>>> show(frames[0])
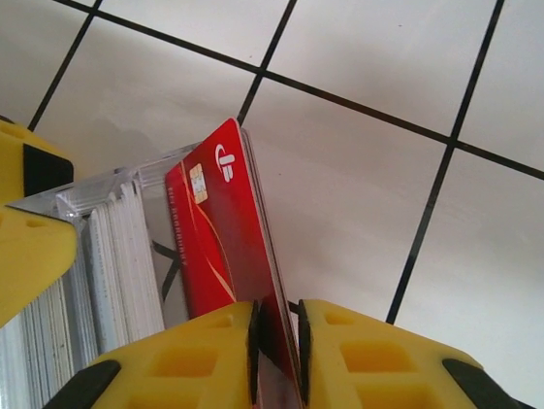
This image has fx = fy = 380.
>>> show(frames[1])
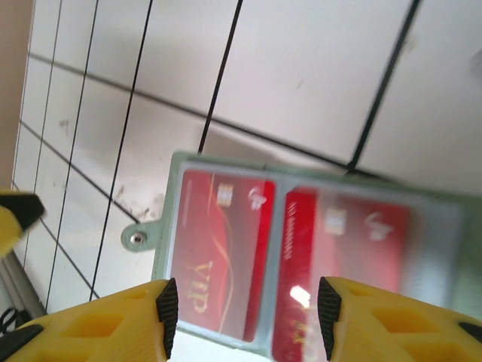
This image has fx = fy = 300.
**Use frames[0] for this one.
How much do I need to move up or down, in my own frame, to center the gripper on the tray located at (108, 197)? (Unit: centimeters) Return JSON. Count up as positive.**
{"up_cm": 1.1}

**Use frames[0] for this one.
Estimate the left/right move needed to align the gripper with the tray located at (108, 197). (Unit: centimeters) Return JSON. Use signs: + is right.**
{"right_cm": -5.6}

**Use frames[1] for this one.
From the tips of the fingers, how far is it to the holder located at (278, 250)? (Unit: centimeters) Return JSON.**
{"answer_cm": 5.8}

